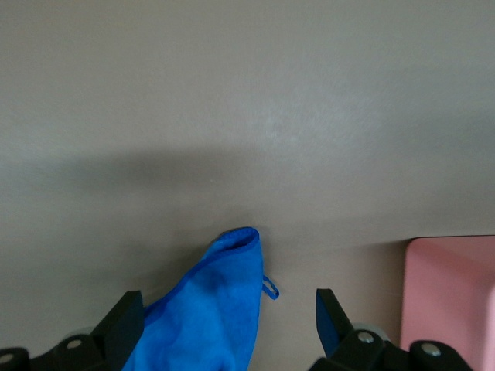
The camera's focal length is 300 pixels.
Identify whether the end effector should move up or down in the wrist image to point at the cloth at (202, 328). down
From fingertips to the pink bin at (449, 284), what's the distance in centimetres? 15.6 cm
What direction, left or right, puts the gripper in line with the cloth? left
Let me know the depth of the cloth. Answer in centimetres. 24.1 cm
